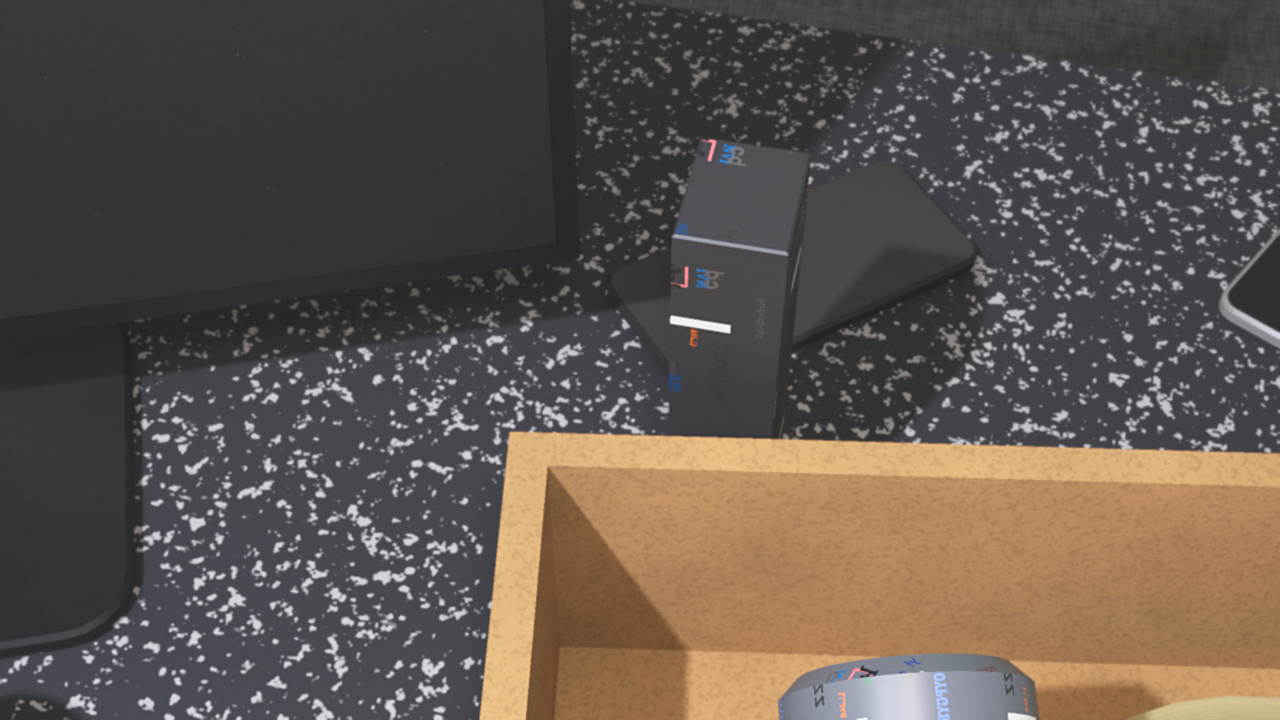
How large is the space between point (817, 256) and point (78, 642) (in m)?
0.36

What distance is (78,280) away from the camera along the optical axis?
64.9cm

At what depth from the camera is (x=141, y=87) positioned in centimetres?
58.8

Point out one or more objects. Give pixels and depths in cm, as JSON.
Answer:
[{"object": "box", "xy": [735, 290], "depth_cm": 57.6}]

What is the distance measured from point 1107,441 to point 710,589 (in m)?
0.20

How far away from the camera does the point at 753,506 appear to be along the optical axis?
607 mm

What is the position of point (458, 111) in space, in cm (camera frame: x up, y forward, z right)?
(8.7, 62.1, -6.3)

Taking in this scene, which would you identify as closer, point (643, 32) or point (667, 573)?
point (667, 573)

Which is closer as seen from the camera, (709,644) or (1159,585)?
(1159,585)

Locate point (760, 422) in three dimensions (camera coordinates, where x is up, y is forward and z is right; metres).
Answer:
(-0.022, 0.626, 0.042)

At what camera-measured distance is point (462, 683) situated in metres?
0.68

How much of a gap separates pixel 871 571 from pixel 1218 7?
4.690 feet

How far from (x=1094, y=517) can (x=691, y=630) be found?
158 millimetres

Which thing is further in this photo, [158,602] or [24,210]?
[158,602]

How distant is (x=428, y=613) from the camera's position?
69.6cm

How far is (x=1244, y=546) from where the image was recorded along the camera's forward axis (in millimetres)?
614

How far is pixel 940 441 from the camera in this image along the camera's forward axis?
75.0 cm

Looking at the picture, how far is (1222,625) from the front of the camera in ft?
2.15
